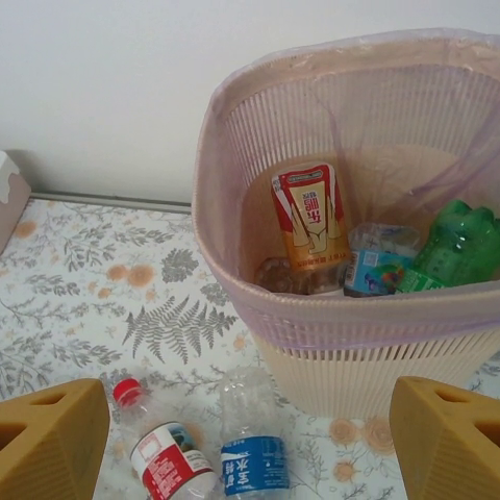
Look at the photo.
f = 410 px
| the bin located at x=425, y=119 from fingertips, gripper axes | Right: 6 in, up: 1 in, forward: 13 in |
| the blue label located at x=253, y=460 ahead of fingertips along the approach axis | 7 in |
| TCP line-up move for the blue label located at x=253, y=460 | Right: 0 in, down: 11 in |
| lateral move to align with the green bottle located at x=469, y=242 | Right: 7 in |
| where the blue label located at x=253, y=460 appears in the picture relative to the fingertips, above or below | Below |
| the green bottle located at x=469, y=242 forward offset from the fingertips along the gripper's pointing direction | 9 in |
